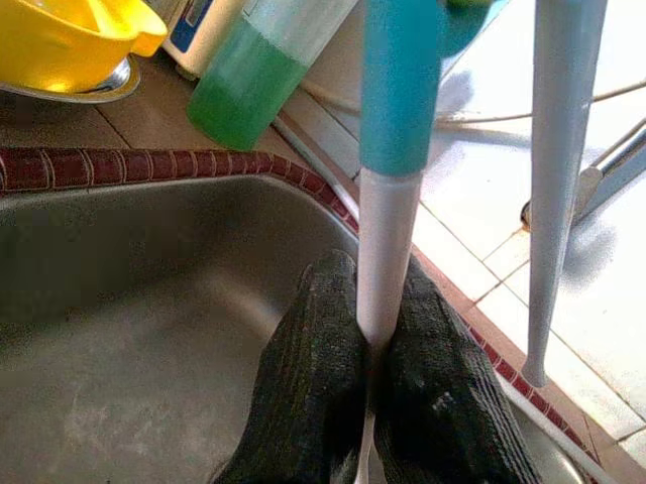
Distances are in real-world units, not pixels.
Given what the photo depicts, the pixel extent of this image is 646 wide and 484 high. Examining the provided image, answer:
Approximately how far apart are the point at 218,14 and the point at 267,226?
17.3cm

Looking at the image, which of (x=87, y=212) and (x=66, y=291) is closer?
(x=87, y=212)

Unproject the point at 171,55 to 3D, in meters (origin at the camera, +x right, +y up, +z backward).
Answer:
(-0.115, 0.137, -0.307)

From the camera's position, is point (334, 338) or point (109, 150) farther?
point (109, 150)

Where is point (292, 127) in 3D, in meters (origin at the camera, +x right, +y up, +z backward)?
(-0.032, 0.118, -0.440)

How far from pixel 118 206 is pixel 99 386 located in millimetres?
138

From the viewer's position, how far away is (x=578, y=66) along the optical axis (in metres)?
0.05

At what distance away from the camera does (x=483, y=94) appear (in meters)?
0.39

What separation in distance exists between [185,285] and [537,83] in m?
0.35

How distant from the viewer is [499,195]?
1.326 feet

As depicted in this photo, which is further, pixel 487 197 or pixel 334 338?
pixel 487 197

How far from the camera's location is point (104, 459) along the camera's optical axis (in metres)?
0.26

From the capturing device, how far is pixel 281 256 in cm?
39.2

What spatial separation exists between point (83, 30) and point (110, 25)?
2.57 inches

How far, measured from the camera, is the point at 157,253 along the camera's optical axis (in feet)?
0.96

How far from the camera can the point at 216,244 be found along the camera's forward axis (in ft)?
1.17

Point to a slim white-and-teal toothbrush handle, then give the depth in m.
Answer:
(389,202), 0.056 m

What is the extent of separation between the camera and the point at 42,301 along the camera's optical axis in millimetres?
224
